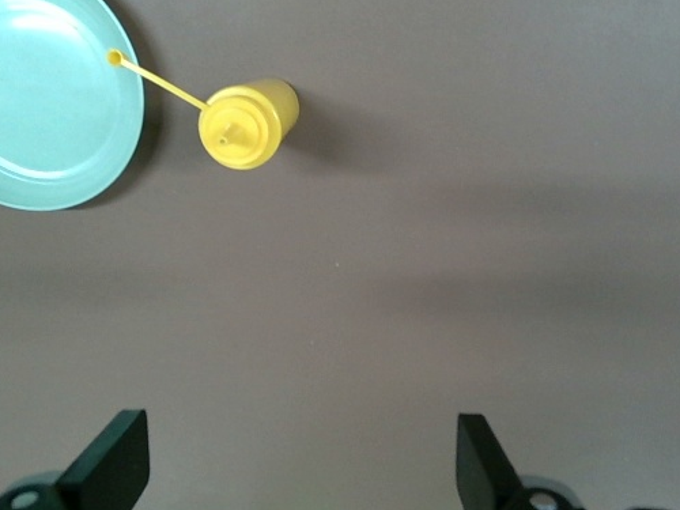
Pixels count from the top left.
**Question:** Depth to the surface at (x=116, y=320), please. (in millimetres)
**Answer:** roughly 503mm

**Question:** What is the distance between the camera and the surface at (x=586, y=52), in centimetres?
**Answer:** roughly 40.9cm

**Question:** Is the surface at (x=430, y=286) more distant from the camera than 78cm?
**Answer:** no

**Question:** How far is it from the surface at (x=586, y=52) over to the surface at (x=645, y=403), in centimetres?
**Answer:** roughly 34.5cm

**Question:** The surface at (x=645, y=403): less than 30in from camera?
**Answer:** yes

